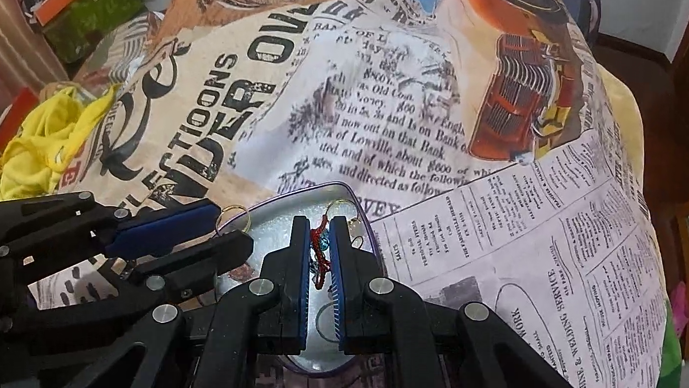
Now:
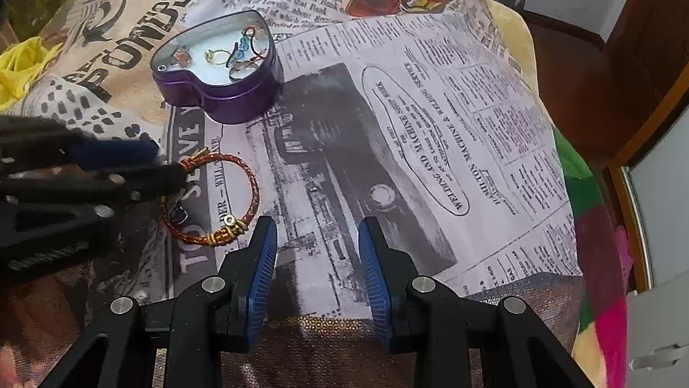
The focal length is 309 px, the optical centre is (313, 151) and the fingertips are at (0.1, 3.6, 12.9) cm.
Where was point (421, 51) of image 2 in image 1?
[567, 241]
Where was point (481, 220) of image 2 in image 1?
out of view
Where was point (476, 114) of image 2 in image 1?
[608, 339]
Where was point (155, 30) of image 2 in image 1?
[193, 180]
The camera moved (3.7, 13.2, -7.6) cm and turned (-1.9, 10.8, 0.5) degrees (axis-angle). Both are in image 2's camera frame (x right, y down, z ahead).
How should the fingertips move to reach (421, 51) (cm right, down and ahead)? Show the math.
Same point in image 1: (567, 241)
Lens distortion: too large to triangulate
Depth by eye: about 24.0 cm
Right of the camera: about 9.1 cm
Down from the camera: about -8.4 cm
From the fingertips = (right, down, depth) - fingertips = (9.1, -8.4, 24.0) - (0.1, 3.6, 12.9) = (9.0, -12.0, 11.1) cm
Would the fingertips close on that exact spot? no
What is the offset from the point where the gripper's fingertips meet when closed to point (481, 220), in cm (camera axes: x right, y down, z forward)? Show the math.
Same point in image 1: out of view, so can't triangulate
Depth by eye: about 14.6 cm
Right of the camera: about 9.1 cm
Down from the camera: about 3.8 cm
From the fingertips = (right, down, depth) - fingertips = (9.1, 3.8, 14.6) - (0.1, 3.6, 12.9) = (9.0, 0.2, 1.7) cm
Would the fingertips close on that exact spot? no
